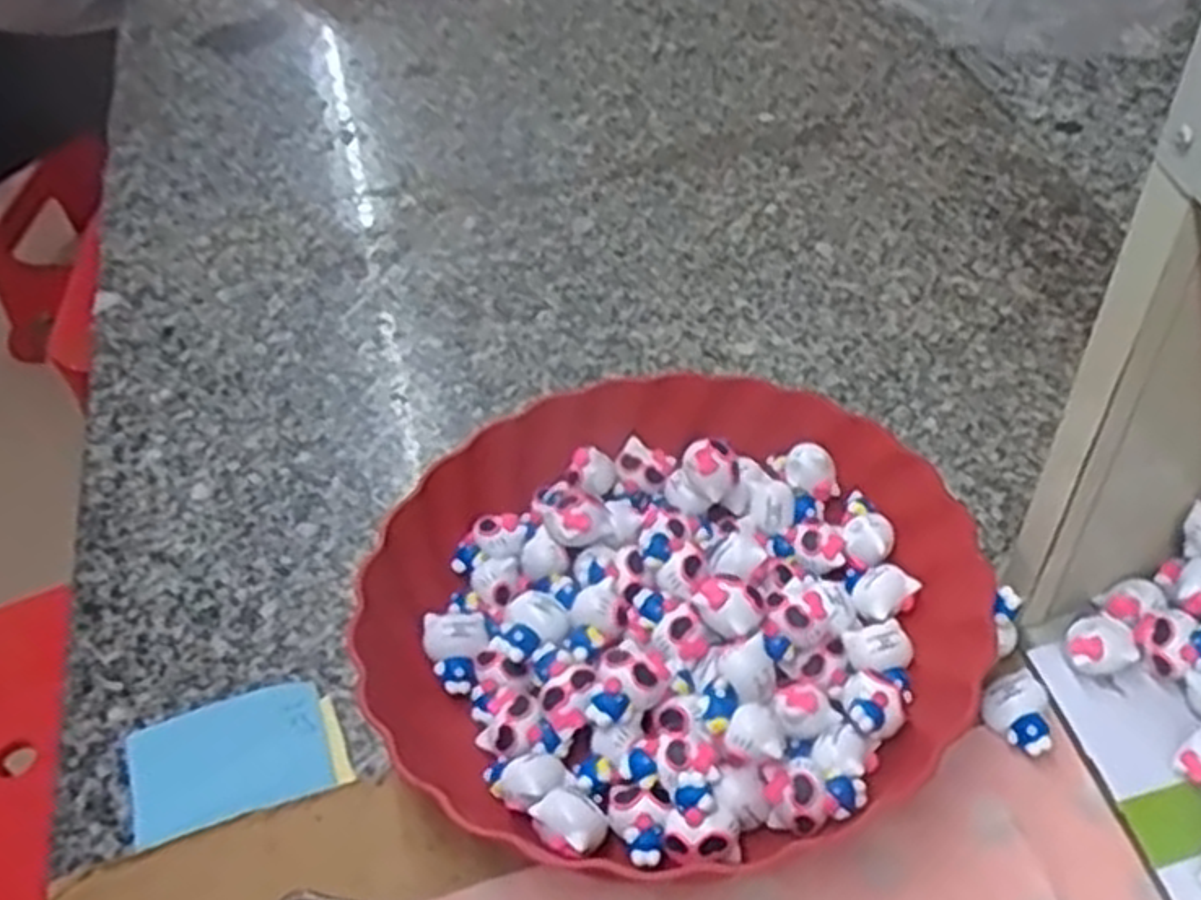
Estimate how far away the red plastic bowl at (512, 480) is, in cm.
46.0
